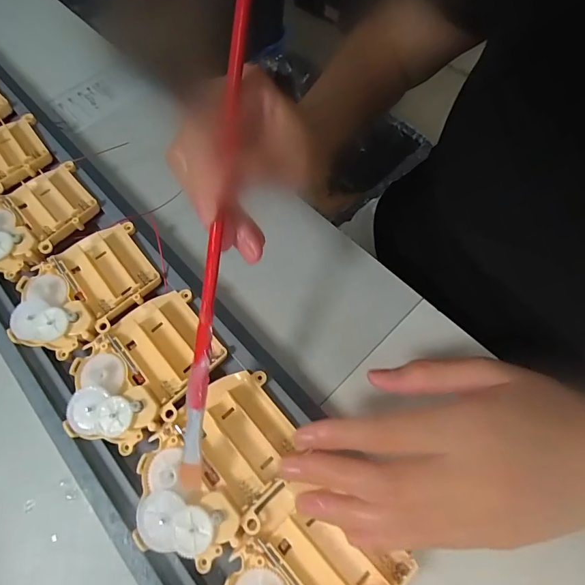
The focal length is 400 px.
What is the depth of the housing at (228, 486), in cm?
22.4
